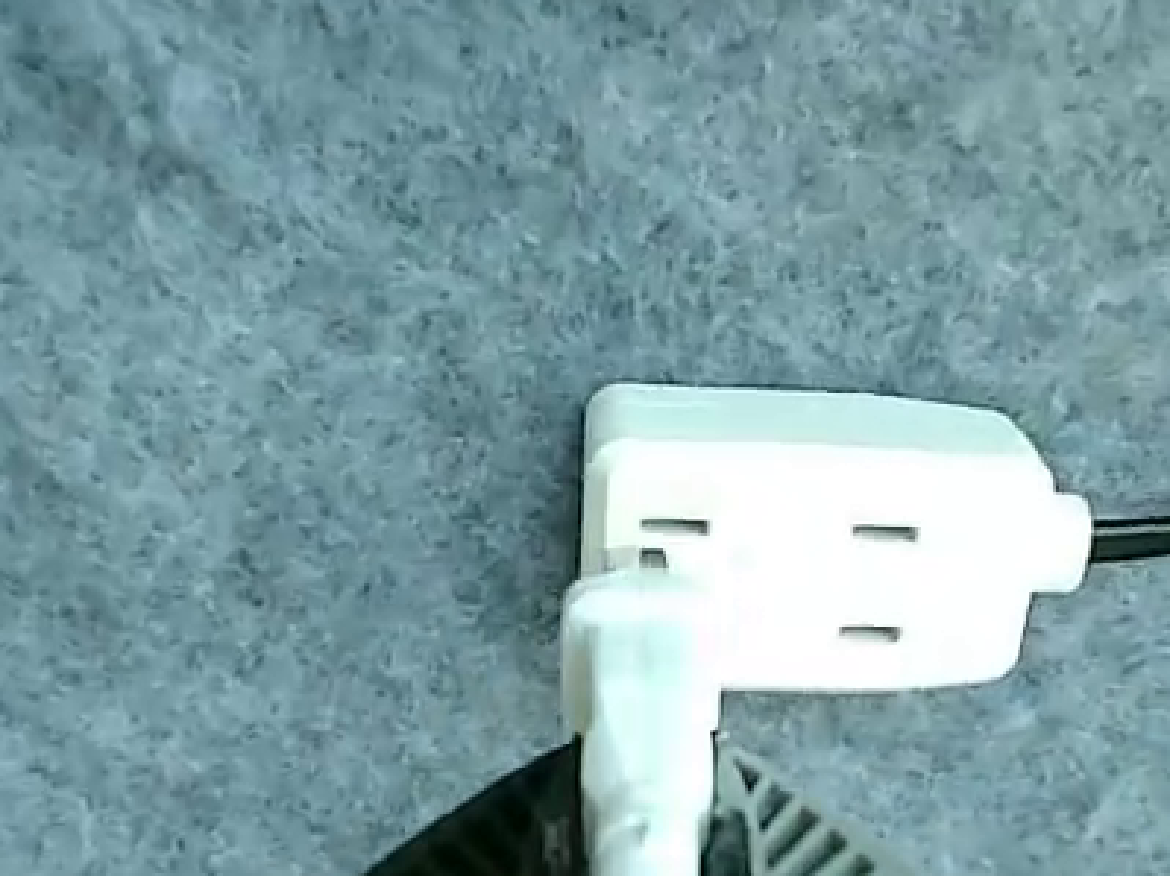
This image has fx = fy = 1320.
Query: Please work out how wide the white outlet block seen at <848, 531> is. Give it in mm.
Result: Around 33 millimetres across.
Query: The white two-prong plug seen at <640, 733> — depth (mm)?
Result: It's roughly 120 millimetres from the lens.
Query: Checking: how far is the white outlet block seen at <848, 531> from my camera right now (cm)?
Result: Somewhere near 13.7 centimetres.
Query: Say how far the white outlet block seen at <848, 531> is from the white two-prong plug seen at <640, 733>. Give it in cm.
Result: Estimated: 3.3 centimetres.
